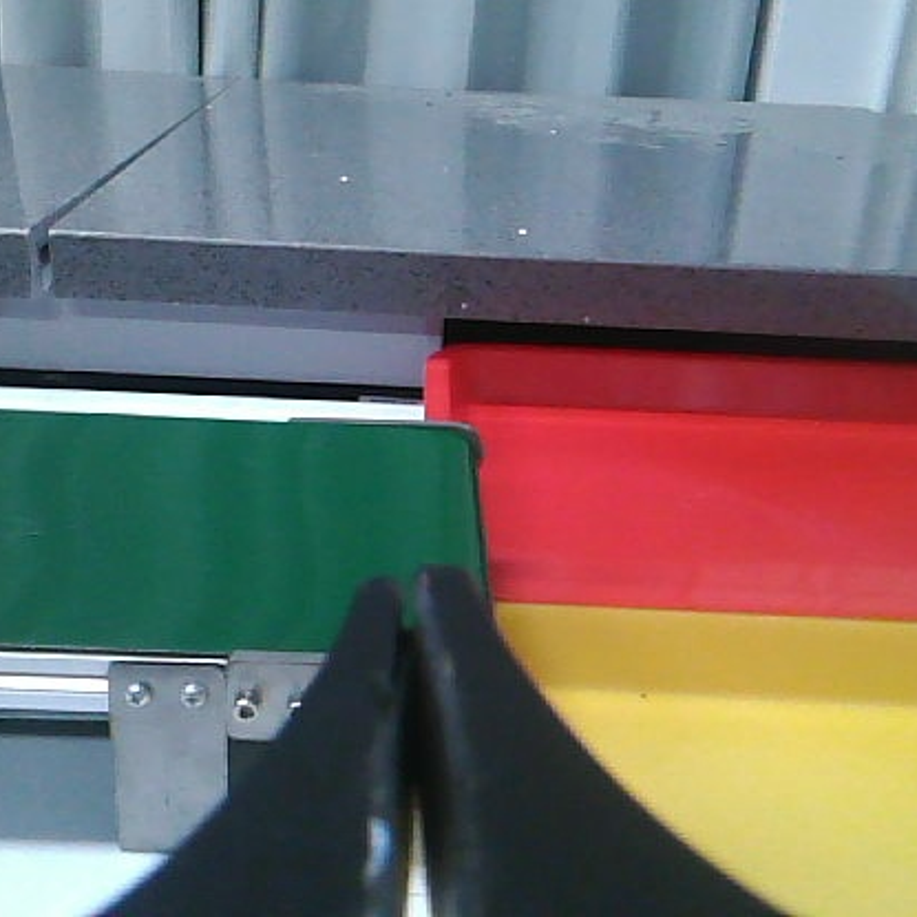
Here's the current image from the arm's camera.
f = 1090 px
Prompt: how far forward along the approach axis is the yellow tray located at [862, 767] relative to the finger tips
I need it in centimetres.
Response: 20.0 cm

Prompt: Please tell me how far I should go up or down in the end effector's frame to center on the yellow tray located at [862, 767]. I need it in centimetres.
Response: down by 18.6 cm

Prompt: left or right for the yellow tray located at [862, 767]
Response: right

